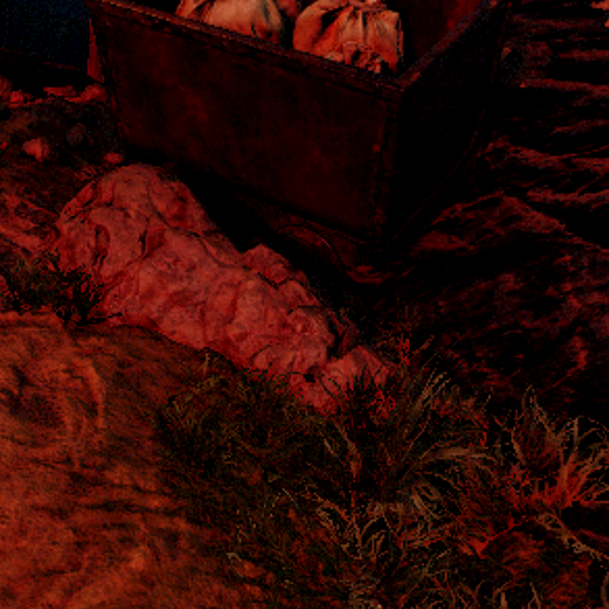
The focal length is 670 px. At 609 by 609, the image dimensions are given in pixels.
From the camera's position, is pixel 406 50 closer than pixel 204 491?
No

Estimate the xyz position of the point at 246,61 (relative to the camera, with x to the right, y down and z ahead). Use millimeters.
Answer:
(-232, -911, 2605)

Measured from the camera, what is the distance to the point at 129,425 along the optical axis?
2.11 meters

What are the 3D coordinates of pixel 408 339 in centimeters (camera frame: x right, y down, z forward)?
(43, 16, 283)

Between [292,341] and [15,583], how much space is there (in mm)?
1326

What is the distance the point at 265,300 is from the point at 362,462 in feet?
2.55

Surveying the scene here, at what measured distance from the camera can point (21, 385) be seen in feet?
7.23

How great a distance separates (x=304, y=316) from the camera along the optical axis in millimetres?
2588

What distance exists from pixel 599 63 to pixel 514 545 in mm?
2626

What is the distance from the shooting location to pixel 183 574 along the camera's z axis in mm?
1632

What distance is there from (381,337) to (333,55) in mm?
1147

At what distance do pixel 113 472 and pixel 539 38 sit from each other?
11.3 ft

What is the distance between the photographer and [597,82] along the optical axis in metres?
3.52

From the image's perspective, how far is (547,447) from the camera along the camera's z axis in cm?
210

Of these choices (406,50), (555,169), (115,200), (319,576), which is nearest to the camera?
(319,576)

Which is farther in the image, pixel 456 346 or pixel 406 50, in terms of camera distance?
pixel 406 50

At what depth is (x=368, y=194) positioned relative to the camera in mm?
2676

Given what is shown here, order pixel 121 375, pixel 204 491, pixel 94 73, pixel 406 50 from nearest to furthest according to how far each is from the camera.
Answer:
pixel 204 491 → pixel 121 375 → pixel 406 50 → pixel 94 73

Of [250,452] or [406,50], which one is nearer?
[250,452]

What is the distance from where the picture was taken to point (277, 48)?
2.51 meters

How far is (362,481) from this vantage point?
216cm

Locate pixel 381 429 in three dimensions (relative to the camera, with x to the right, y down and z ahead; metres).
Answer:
(0.27, 0.45, 2.38)

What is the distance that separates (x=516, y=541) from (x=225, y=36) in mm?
2059
